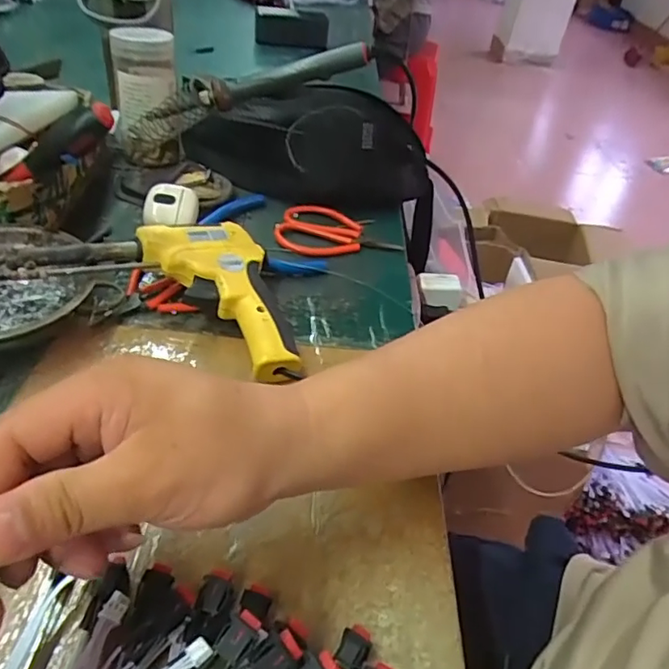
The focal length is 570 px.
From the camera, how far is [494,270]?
112.4 cm

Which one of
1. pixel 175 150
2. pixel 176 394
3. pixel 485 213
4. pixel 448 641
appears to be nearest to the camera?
pixel 176 394

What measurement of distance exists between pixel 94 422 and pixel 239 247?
0.246 meters

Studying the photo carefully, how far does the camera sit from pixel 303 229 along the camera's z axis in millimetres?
527

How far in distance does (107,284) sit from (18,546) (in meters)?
0.292

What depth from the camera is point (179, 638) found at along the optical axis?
0.254m

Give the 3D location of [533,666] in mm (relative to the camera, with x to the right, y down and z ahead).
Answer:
(126, 210, 358)

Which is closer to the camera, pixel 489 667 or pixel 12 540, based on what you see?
pixel 12 540

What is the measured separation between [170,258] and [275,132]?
0.243 meters

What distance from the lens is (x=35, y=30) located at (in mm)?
989

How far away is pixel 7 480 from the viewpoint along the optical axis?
19.5cm

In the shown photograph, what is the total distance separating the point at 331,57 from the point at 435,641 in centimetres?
42.4

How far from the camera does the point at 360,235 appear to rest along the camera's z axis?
530mm

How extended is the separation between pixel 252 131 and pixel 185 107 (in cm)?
11.6

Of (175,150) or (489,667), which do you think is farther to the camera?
(175,150)

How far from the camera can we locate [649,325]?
28.6cm

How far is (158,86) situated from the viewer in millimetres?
552

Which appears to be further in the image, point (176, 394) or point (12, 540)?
point (176, 394)

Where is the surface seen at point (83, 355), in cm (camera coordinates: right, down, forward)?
(-17.0, 1.4, 38.3)

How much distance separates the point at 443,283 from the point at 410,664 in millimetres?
399

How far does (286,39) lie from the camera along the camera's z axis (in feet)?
3.231

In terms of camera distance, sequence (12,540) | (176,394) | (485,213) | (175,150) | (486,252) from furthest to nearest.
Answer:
(485,213) → (486,252) → (175,150) → (176,394) → (12,540)

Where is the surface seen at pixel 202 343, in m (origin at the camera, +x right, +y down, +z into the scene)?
(-0.094, 0.007, 0.404)
